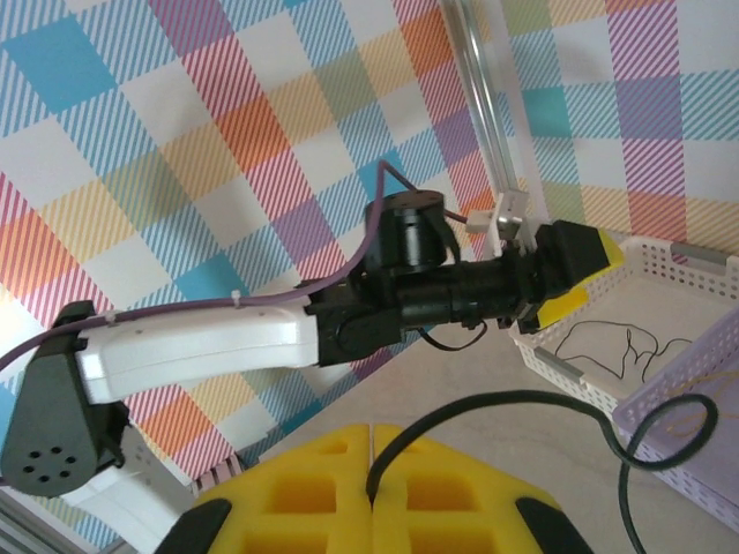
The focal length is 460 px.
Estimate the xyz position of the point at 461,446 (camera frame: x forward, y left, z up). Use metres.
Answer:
(0.651, -0.140, -0.241)

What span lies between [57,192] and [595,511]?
76.8 centimetres

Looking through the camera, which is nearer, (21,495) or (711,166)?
(711,166)

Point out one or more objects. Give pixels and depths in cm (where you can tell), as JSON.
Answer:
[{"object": "black cable", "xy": [643, 432]}, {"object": "white basket", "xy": [676, 268], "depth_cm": 70.7}]

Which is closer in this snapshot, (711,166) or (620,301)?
(711,166)

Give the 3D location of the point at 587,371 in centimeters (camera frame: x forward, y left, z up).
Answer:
(66.5, -32.9, -13.6)

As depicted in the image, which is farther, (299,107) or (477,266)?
(299,107)

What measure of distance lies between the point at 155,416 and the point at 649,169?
33.75 inches

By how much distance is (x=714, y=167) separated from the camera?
0.594 meters

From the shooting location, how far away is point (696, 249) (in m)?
0.667

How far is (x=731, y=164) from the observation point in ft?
1.885

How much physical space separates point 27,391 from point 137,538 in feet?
0.604

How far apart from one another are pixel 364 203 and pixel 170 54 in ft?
1.216

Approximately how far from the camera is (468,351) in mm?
804

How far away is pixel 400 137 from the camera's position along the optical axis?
2.639 ft

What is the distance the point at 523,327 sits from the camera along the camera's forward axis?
467mm

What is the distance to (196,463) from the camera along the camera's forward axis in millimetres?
795

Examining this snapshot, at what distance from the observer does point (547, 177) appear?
849 mm
